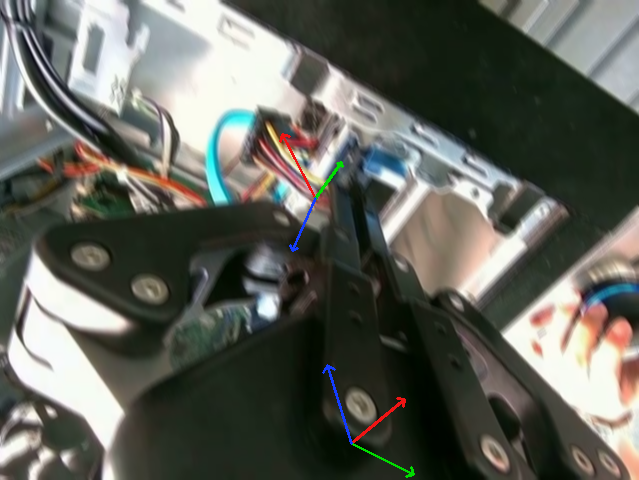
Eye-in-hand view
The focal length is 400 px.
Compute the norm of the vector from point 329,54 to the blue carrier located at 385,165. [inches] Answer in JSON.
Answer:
{"estimate_in": 1.9}
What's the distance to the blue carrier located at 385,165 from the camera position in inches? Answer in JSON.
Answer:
{"estimate_in": 5.9}
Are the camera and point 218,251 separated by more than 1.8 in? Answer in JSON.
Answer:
{"estimate": true}
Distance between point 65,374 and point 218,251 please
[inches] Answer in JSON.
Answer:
{"estimate_in": 1.5}
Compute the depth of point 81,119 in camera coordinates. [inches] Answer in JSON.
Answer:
{"estimate_in": 8.0}
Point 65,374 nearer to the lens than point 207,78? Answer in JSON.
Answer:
{"estimate": true}
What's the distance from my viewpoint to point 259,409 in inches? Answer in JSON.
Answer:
{"estimate_in": 2.5}
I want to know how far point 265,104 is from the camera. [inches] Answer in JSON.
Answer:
{"estimate_in": 11.7}
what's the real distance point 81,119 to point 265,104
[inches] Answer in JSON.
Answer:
{"estimate_in": 5.2}
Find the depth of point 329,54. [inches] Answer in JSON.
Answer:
{"estimate_in": 4.7}
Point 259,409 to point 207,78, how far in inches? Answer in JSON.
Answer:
{"estimate_in": 11.0}
